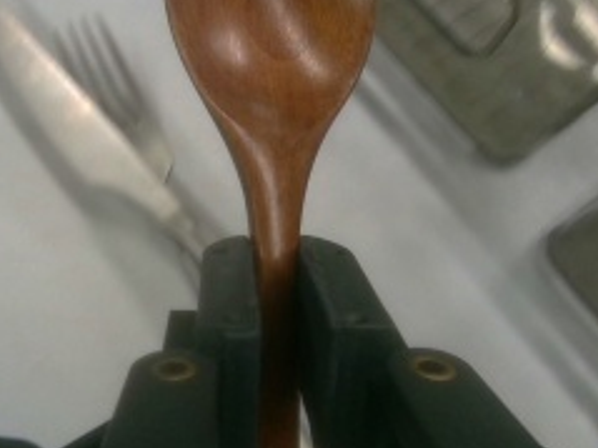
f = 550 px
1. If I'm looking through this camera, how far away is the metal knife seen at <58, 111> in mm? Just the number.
176
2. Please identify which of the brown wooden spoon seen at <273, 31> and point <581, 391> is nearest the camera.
brown wooden spoon seen at <273, 31>
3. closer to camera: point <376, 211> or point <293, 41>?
point <293, 41>
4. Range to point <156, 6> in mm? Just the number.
217
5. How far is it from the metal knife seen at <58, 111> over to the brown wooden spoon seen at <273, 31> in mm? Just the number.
123
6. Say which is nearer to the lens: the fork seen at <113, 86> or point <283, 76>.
point <283, 76>
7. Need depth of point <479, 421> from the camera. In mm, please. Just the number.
61
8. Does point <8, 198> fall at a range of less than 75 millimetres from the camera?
Nope.
